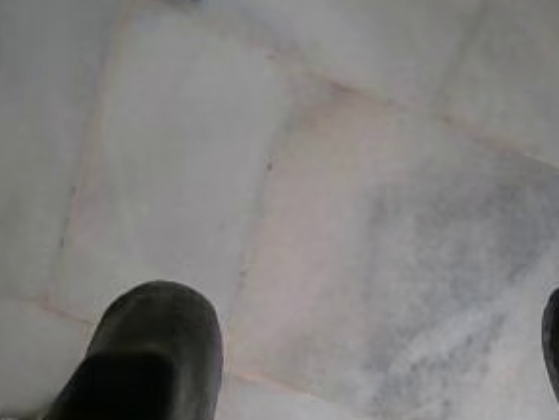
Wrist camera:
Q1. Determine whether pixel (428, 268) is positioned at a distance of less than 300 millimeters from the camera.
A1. no

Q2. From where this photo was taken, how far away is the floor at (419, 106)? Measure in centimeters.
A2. 68.8 centimeters

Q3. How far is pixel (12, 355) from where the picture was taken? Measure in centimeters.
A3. 63.0 centimeters

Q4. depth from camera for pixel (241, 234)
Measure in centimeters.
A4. 66.1 centimeters

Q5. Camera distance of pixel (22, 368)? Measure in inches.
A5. 24.8 inches

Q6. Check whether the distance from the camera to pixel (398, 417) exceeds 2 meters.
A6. no

